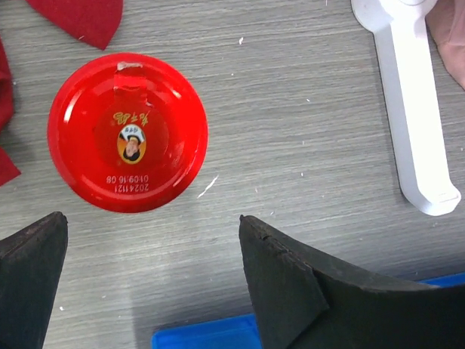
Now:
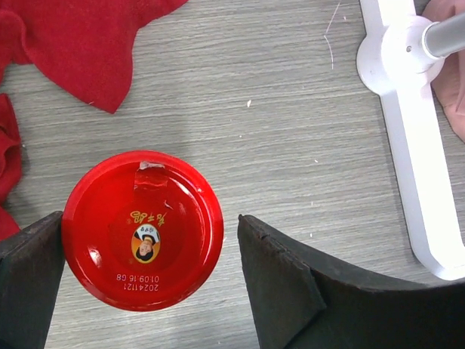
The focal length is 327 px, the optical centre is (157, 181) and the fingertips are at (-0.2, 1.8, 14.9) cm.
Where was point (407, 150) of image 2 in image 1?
[399, 88]
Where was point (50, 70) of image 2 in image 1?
[39, 2]
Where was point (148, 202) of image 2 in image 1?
[129, 102]
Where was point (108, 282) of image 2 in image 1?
[98, 185]
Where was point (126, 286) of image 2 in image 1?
[117, 188]
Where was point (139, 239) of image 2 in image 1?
[124, 139]
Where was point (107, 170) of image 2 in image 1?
[85, 75]
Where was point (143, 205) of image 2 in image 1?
[125, 106]
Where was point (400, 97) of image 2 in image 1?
[394, 32]
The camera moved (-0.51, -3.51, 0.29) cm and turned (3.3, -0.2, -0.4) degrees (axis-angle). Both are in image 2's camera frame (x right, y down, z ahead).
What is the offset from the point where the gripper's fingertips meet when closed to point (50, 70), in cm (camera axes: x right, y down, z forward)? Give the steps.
Same point in image 1: (39, 2)
Lens distortion: small
With the camera's turn undone = (39, 2) rotated by (-3.3, 0.2, 0.4) degrees = (45, 25)
Shift in y = 25 - 70 = -45 px
Pixels from centre = 25 - 181 = -156 px
Depth = (focal length * move down - pixels from centre * move ahead) / shift = (327 * (-3.51) - (-156) * 0.29) / (-45) = (-1147.77 - (-45.24)) / (-45) = -1102.53 / (-45) = 24.5 cm
Right of the camera = (x - centre x) * depth / focal length = (50 - 157) * 24.5 / 327 = -8.0 cm
Down from the camera = (y - centre y) * depth / focal length = (70 - 181) * 24.5 / 327 = -8.3 cm
Offset = (right, down, depth) - fingertips = (-8.0, -8.3, 24.5) - (-0.2, 1.8, 14.9) = (-7.8, -10.1, 9.6) cm
Between the fingers? no
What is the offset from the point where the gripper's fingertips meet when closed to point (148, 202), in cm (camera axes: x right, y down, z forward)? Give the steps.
Same point in image 1: (129, 102)
Lens distortion: small
With the camera's turn undone = (129, 102) rotated by (-3.3, 0.2, 0.4) degrees = (131, 122)
Shift in y = 122 - 202 = -80 px
Pixels from centre = 122 - 181 = -59 px
Depth = (focal length * move down - pixels from centre * move ahead) / shift = (327 * (-3.51) - (-59) * 0.29) / (-80) = (-1147.77 - (-17.11)) / (-80) = -1130.66 / (-80) = 14.1 cm
Right of the camera = (x - centre x) * depth / focal length = (148 - 157) * 14.1 / 327 = -0.4 cm
Down from the camera = (y - centre y) * depth / focal length = (202 - 181) * 14.1 / 327 = 0.9 cm
Offset = (right, down, depth) - fingertips = (-0.4, 0.9, 14.1) - (-0.2, 1.8, 14.9) = (-0.2, -0.9, -0.8) cm
Between the fingers? maybe
